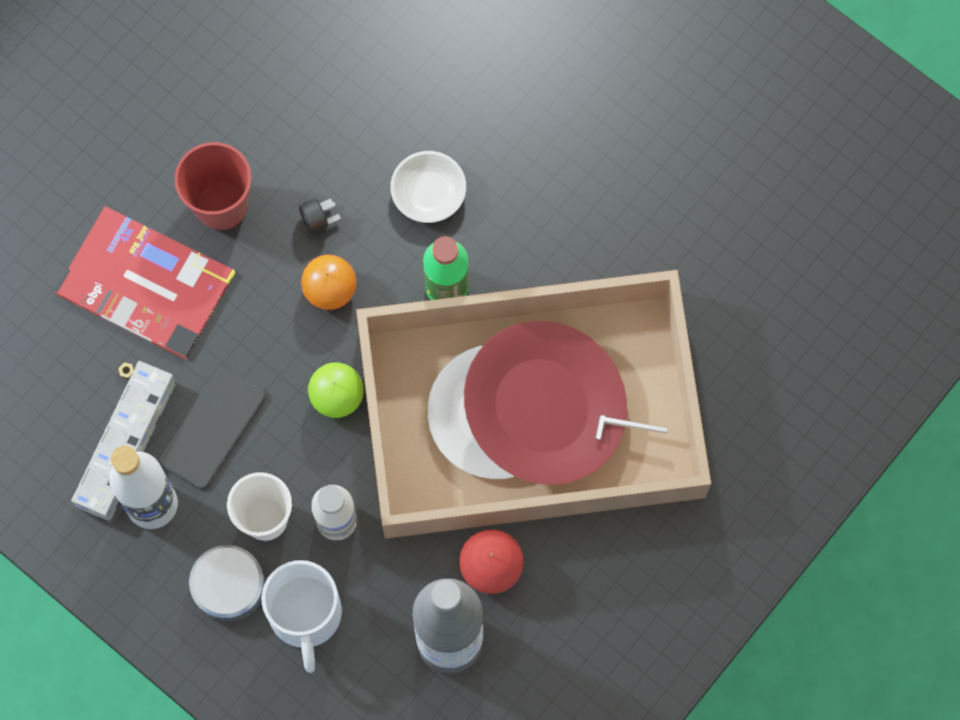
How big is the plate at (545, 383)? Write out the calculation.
Actual size ≈ 19.6 cm
Opposite edges: (545, 321), (545, 483)
Size in pixels = 483 - 321 = 162 px
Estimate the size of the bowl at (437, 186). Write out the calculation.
Actual size ≈ 9.0 cm
Opposite edges: (391, 186), (465, 186)
Size in pixels = 465 - 391 = 74 px
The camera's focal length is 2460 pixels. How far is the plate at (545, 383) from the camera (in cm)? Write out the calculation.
Distance = focal length · actual size / size in pixels = 2460 · 19.6 / 162 = 297.6 cm
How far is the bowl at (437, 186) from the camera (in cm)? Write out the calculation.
Distance = focal length · actual size / size in pixels = 2460 · 9.0 / 74 = 299.2 cm
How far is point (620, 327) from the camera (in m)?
2.95
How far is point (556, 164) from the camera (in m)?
3.01
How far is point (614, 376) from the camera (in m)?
2.91
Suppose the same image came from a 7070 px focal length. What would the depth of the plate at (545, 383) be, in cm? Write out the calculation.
Distance = focal length · actual size / size in pixels = 7070 · 19.6 / 162 = 855.4 cm
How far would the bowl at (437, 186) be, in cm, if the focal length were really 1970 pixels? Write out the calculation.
Distance = focal length · actual size / size in pixels = 1970 · 9.0 / 74 = 239.6 cm
